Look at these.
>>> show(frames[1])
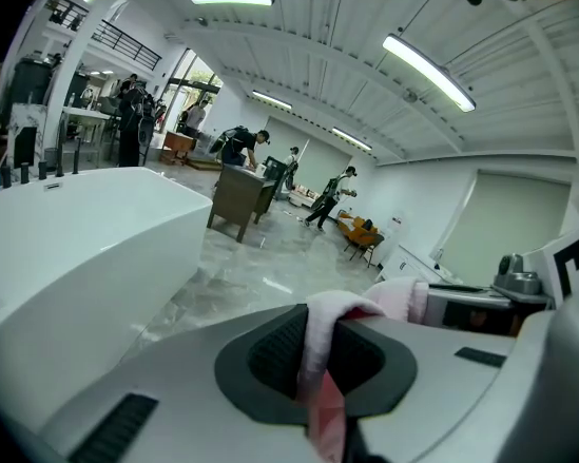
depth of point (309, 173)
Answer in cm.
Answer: About 468 cm
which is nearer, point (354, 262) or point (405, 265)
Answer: Point (405, 265)
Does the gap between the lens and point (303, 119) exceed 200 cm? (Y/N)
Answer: Y
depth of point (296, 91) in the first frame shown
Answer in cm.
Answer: About 311 cm
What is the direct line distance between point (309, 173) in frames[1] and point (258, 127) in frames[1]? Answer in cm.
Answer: About 217 cm
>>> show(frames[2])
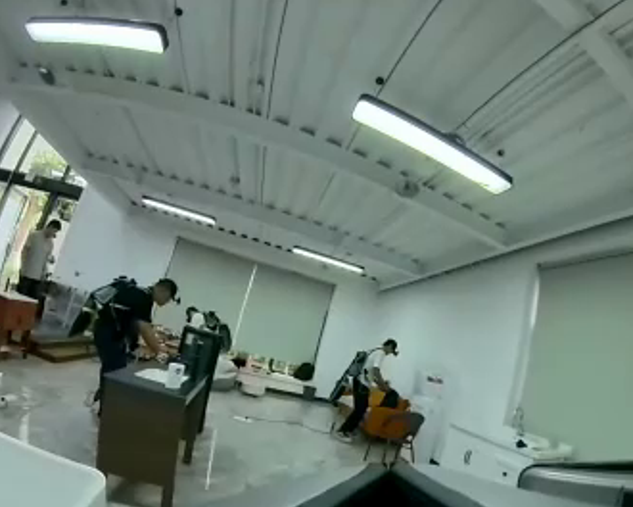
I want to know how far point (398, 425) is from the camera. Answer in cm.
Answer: About 282 cm
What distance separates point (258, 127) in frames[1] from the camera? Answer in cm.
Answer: About 438 cm
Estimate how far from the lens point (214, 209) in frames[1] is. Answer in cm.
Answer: About 167 cm
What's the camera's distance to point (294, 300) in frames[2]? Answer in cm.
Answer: About 503 cm
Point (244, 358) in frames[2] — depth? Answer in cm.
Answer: About 480 cm
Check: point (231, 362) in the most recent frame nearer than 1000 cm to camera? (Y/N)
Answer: Y
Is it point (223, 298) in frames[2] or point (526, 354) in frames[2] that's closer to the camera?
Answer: Point (526, 354) in frames[2]
